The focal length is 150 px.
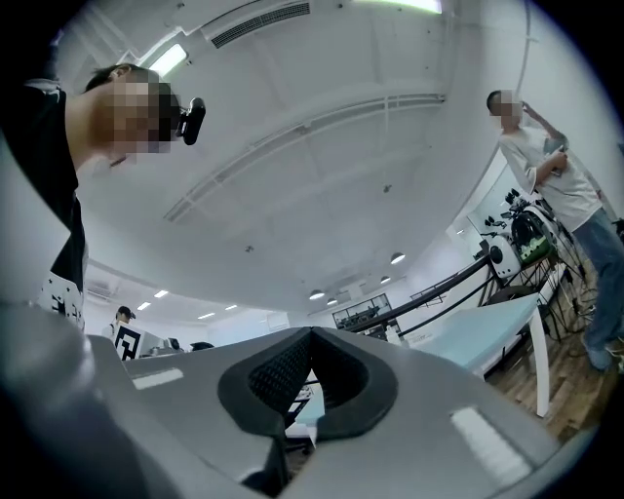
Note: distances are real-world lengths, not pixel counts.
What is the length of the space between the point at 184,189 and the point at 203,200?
1.399ft

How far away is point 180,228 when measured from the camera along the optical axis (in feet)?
8.008

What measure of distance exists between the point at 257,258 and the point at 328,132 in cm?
369.7

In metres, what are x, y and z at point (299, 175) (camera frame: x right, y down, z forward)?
(-0.223, -1.507, 2.656)

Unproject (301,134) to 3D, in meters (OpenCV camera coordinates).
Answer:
(-0.147, -1.840, 1.917)

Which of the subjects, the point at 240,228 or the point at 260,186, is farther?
the point at 240,228

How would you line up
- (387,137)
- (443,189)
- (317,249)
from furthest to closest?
1. (317,249)
2. (443,189)
3. (387,137)

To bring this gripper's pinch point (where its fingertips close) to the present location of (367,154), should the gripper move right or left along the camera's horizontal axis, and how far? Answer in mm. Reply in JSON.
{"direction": "right", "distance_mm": 1162}

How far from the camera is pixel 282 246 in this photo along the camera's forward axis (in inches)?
167.48

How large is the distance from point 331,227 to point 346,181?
146.4 centimetres

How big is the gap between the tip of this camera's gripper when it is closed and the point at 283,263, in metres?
4.944

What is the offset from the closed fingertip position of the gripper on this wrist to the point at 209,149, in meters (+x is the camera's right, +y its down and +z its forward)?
(-1.481, -1.569, 1.514)

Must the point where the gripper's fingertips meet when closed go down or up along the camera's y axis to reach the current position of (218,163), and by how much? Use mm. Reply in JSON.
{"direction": "up", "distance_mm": 1440}

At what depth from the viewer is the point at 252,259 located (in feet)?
14.031

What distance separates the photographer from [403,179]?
3368mm

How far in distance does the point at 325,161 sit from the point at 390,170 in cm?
176.3

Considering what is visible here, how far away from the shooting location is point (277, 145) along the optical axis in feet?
6.430

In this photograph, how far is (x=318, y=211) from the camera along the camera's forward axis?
140.36 inches

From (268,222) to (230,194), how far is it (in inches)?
44.23

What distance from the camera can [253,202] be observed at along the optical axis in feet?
9.224

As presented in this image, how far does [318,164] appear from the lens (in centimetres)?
256.0

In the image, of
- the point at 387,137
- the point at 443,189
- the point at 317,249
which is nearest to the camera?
the point at 387,137

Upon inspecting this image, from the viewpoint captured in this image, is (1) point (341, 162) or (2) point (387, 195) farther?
(2) point (387, 195)

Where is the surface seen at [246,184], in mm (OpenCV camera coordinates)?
(-1196, -1266, 2432)

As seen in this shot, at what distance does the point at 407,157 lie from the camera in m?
2.796

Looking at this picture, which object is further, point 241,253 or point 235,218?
point 241,253

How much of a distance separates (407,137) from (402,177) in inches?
44.00
